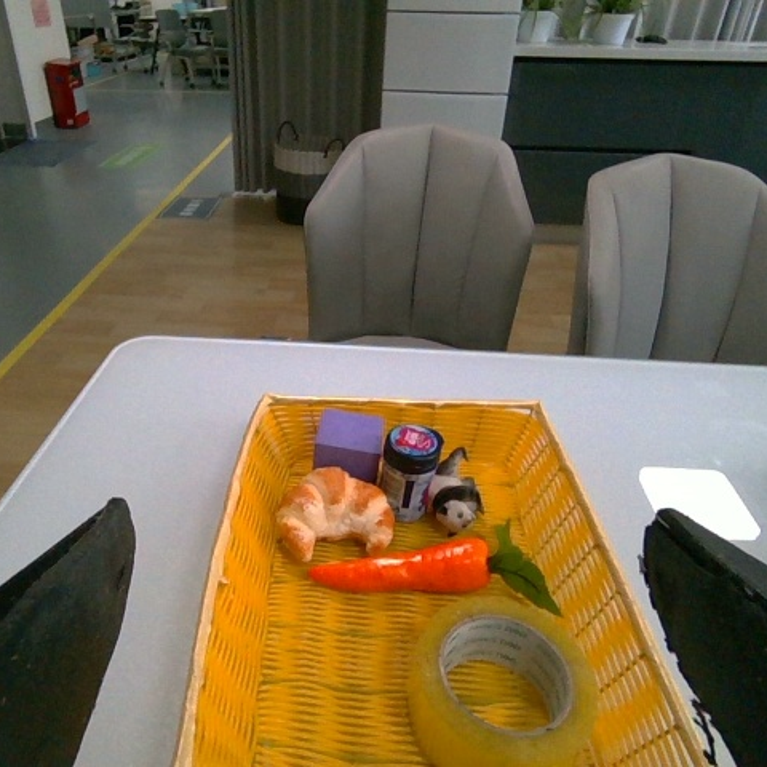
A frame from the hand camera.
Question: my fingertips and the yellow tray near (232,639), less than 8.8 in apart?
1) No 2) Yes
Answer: 1)

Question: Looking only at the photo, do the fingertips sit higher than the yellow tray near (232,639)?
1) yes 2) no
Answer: 1)

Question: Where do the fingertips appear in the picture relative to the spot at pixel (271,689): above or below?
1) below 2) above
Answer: 2)

